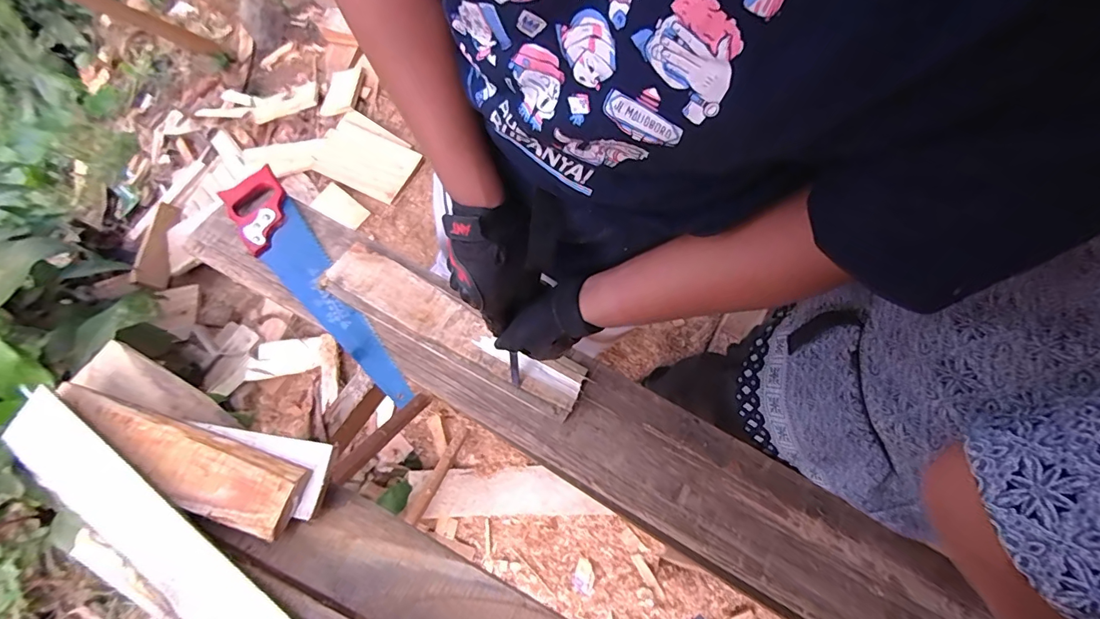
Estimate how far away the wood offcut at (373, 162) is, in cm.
158.1
